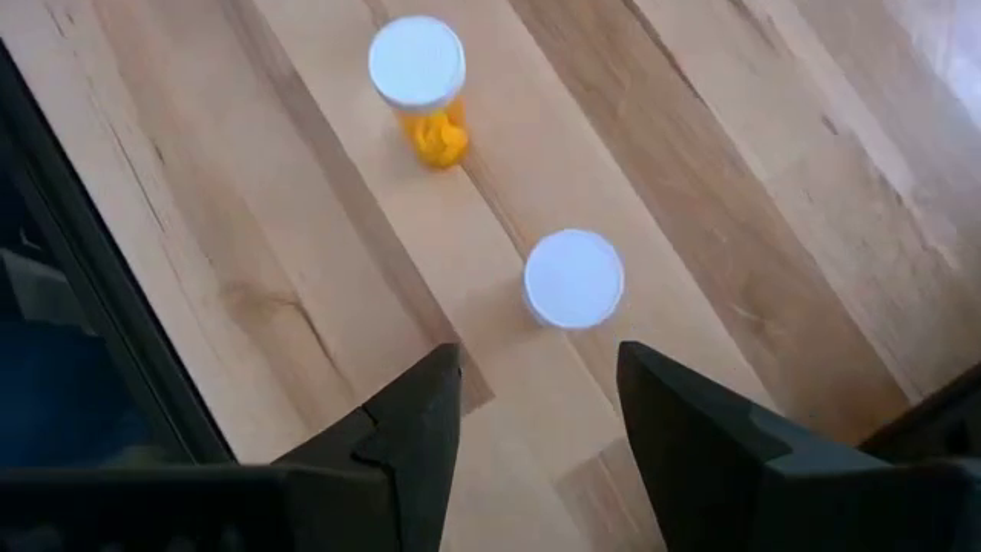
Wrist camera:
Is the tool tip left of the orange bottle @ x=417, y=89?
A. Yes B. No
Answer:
B
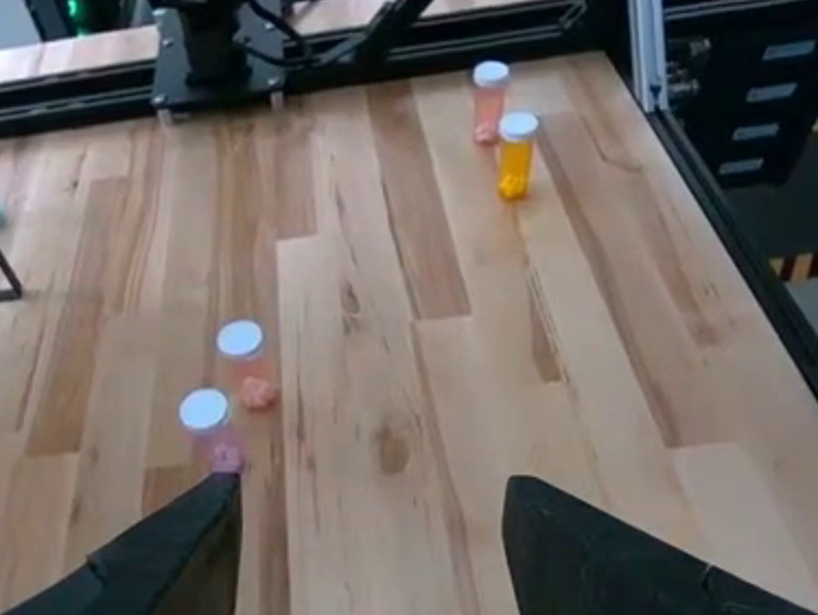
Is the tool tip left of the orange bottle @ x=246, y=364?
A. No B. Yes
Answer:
A
